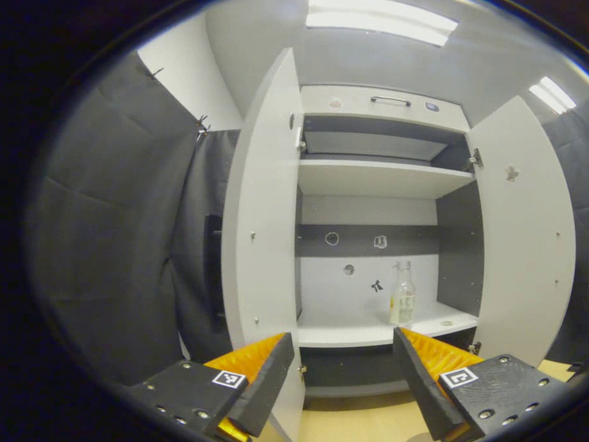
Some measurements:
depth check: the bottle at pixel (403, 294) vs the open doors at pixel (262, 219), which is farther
I think the bottle.

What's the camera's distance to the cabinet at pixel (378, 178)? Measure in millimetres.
Close to 519 mm.

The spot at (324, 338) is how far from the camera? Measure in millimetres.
Close to 395 mm.

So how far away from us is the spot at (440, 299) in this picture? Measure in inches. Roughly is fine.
Maybe 22 in.

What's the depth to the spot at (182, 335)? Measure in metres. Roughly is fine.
The depth is 0.76 m.

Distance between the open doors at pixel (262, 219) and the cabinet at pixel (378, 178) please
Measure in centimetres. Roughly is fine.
Around 41 cm.

